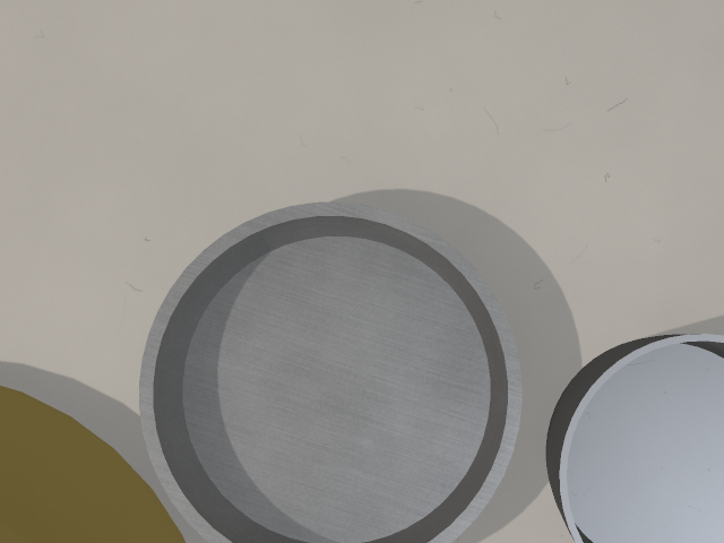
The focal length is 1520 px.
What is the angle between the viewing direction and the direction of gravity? 4°.
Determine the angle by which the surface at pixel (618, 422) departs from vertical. 90°.
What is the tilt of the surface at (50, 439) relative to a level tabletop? 17°.
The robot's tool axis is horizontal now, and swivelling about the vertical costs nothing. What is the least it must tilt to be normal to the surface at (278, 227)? 10°.
